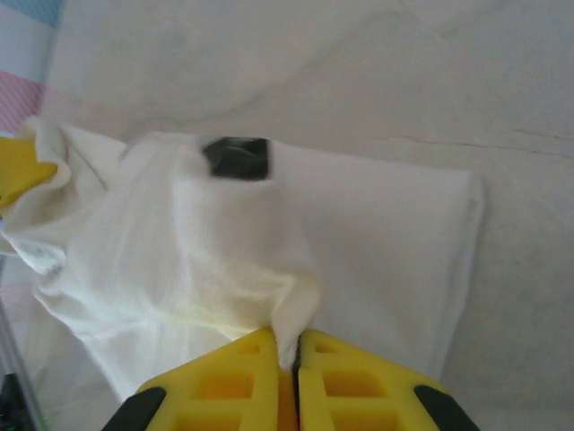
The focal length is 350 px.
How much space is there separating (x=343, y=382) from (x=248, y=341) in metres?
0.024

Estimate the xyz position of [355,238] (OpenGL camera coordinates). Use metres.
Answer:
(0.032, -0.009, -0.154)

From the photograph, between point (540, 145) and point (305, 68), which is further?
point (305, 68)

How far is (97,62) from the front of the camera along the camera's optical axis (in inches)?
15.10

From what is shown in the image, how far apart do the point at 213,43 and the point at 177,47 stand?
0.160 feet

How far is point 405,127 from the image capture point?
0.499 ft

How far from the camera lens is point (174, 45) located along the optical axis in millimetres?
283

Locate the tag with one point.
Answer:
(237, 158)

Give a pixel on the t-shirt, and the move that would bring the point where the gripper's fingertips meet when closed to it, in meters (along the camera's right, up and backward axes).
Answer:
(377, 224), offset (0.039, 0.032, -0.058)

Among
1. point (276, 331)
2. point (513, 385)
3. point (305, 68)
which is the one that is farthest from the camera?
point (305, 68)

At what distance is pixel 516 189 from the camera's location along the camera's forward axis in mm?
124

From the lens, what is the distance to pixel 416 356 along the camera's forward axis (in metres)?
0.136

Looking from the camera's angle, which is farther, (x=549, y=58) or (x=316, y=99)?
(x=316, y=99)

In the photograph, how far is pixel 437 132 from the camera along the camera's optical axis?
0.143 metres

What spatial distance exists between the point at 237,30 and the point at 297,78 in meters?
0.071

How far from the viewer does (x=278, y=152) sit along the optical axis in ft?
0.630

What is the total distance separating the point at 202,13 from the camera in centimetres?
26.2

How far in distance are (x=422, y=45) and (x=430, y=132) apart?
39 millimetres

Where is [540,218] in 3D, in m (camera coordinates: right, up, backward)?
(0.087, -0.001, -0.118)
